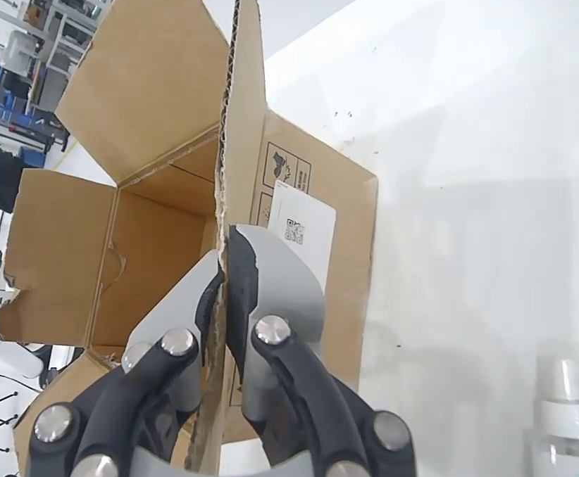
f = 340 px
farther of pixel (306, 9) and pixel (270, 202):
pixel (306, 9)
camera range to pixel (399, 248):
32 cm
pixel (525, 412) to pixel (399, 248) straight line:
15 cm
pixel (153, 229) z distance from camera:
46 cm
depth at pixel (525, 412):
24 cm
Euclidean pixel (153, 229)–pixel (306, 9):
150 cm
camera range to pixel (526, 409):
24 cm
